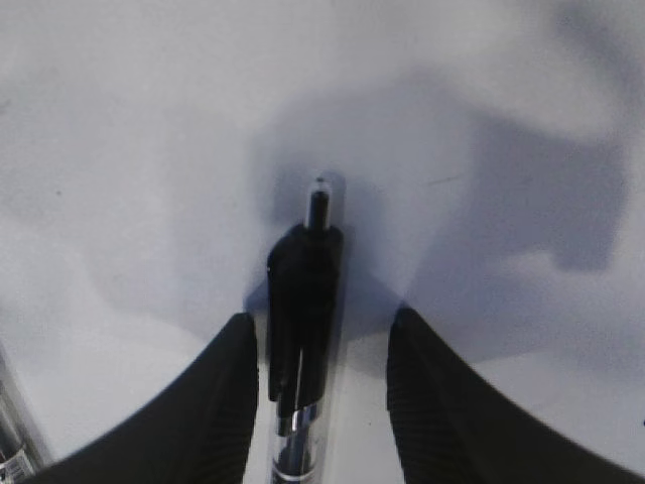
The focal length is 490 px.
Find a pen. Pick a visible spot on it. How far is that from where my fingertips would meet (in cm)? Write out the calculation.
Where the fingertips would meet: at (319, 326), depth ≈ 12.1 cm
Pen: at (303, 264), depth ≈ 10.1 cm
Forward = object depth − fingertip depth = 10.1 − 12.1 = -2.0 cm
Right of the fingertips ≈ -0.3 cm
Down from the fingertips ≈ -1.7 cm
Total distance = √(forward² + right² + down²) = √((-2.0)² + (-0.3)² + (-1.7)²) = 2.6 cm
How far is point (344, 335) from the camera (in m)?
0.120
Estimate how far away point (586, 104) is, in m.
0.093
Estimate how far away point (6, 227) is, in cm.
11.7
